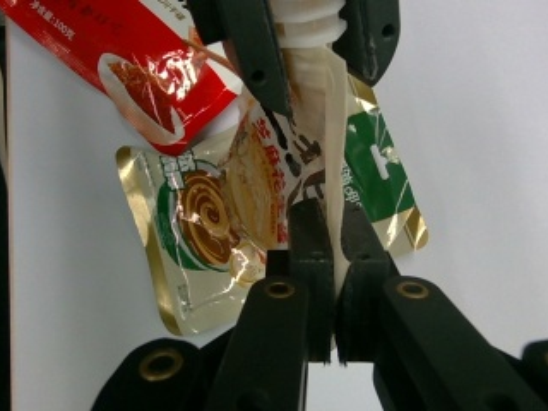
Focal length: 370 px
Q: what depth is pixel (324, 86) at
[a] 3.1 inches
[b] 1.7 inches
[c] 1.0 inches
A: a
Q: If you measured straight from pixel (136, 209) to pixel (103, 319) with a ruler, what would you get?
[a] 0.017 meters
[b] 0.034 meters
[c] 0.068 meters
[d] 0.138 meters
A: c
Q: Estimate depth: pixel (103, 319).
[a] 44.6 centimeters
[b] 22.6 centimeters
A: b
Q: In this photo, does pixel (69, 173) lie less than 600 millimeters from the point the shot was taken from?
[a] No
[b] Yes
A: b
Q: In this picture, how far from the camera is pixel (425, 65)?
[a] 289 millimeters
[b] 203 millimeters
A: a
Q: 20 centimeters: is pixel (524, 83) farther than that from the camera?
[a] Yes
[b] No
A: a
